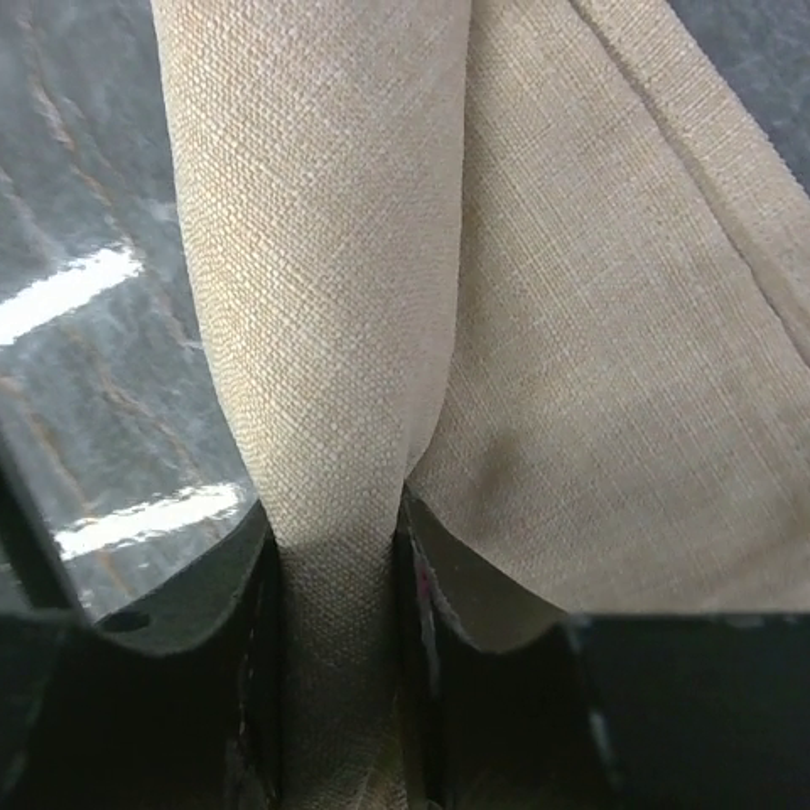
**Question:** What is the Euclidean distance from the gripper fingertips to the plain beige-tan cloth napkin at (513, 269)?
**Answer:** About 6.2 cm

